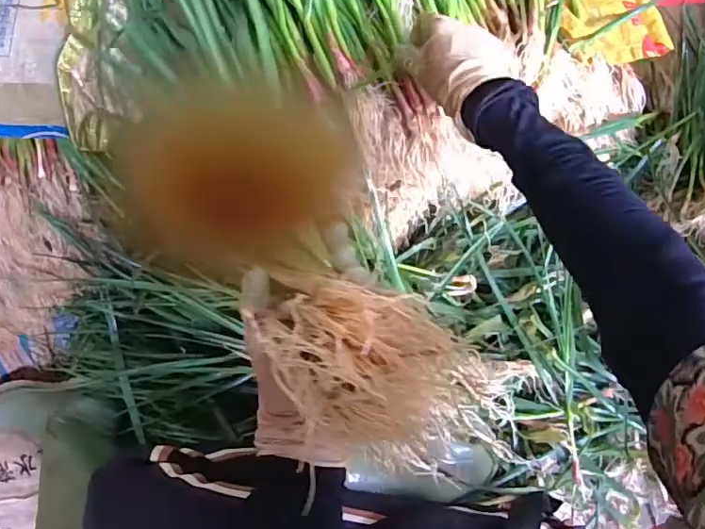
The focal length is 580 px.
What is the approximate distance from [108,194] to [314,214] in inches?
10.40

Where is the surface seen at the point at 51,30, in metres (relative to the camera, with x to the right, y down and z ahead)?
(-0.376, -0.275, 0.602)

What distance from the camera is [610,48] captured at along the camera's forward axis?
64.3 cm

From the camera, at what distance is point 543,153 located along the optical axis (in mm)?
382

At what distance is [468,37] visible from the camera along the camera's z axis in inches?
17.85

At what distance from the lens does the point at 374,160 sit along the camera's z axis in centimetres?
56.2

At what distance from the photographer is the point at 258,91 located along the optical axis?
1.973ft

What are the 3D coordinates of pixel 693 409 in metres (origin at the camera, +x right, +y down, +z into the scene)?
(0.160, 0.074, 0.236)

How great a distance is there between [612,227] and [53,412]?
72.5cm

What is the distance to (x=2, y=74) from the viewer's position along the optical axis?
55.2cm

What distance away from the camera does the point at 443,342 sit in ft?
1.156

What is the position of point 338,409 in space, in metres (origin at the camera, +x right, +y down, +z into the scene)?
(-0.009, 0.088, 0.344)

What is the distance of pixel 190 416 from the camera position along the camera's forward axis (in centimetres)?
65.9

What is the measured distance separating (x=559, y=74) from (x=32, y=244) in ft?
2.091

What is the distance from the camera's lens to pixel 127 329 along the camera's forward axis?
71.2cm
